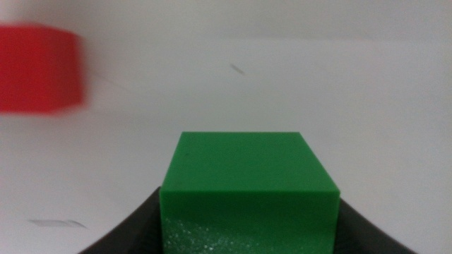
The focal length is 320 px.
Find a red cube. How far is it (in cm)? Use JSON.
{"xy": [39, 68], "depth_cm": 16.8}
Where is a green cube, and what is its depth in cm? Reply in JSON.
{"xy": [248, 190], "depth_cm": 10.1}
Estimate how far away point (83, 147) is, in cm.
24.7
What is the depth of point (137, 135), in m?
0.246
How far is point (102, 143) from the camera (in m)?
0.246
